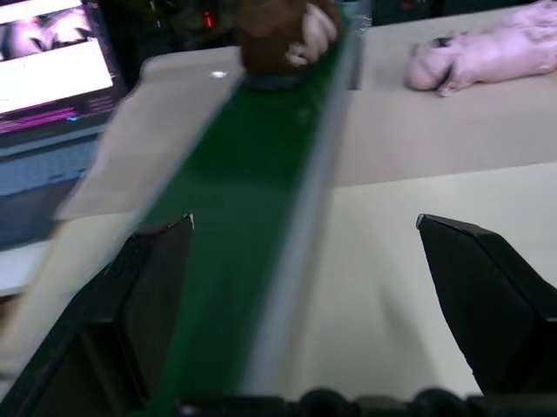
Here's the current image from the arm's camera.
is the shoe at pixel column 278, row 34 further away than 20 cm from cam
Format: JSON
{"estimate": true}
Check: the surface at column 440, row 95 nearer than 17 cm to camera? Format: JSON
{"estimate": false}
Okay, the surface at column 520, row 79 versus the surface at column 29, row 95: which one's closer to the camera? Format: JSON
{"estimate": "surface at column 520, row 79"}
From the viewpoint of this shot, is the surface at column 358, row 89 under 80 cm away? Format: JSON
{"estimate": true}
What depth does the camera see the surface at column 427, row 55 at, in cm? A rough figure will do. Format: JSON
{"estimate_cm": 36}
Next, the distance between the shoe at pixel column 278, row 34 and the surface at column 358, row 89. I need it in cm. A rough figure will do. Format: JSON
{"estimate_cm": 16}
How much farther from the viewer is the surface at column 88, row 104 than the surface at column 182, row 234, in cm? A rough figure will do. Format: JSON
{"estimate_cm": 41}
